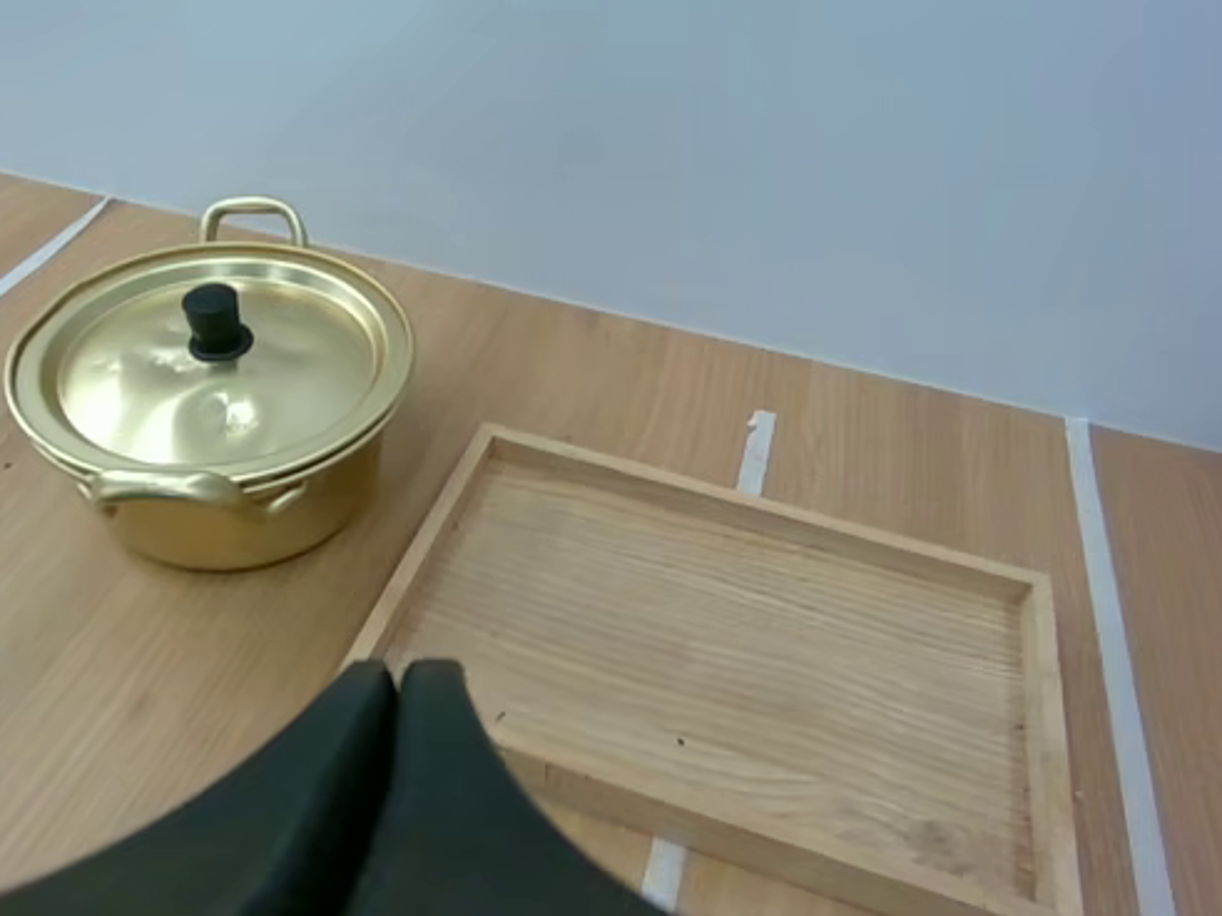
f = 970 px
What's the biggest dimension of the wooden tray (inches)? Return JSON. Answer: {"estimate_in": 10.0}
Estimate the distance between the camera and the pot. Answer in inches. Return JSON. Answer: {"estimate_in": 14.8}
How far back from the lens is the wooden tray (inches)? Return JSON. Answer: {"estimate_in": 14.5}
